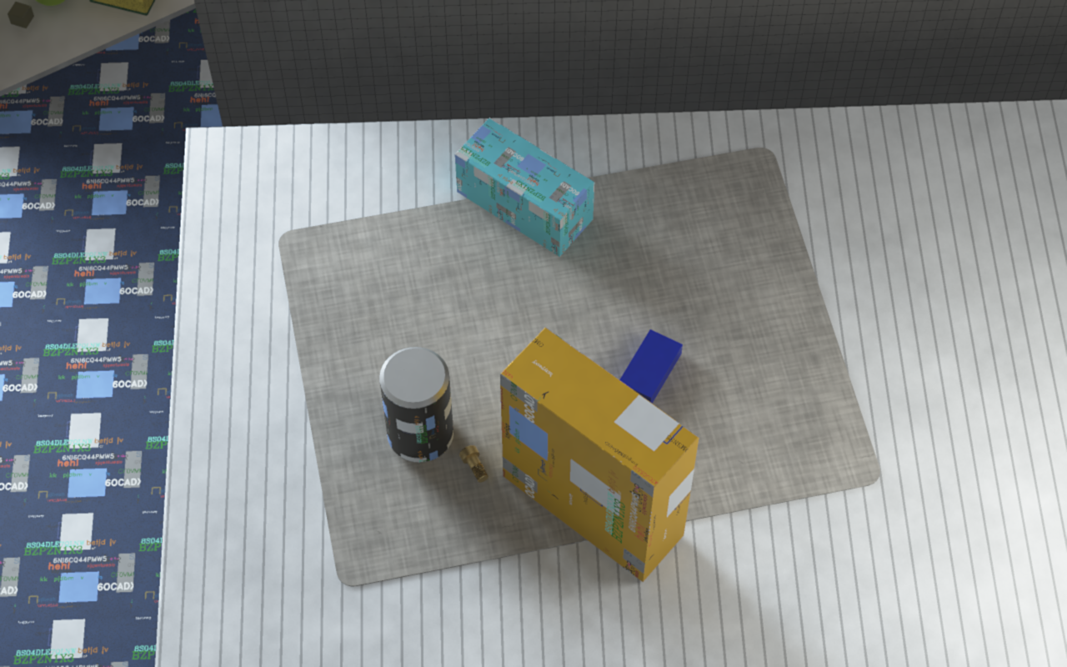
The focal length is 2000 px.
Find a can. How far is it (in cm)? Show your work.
Pixel: (417, 403)
Opposite edges: (384, 407), (451, 401)
Apparent size = √((451 - 384)² + (407 - 401)²) = 67 px
Actual size ≈ 6.4 cm
Depth = focal length · actual size / apparent size = 2000 · 6.4 / 67 = 191.0 cm
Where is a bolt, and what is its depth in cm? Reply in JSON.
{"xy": [473, 462], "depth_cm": 196.4}
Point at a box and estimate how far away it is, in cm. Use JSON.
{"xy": [596, 453], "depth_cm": 177.1}
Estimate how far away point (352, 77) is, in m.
2.491
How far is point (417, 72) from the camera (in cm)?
248.7
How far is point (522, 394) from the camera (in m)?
1.791
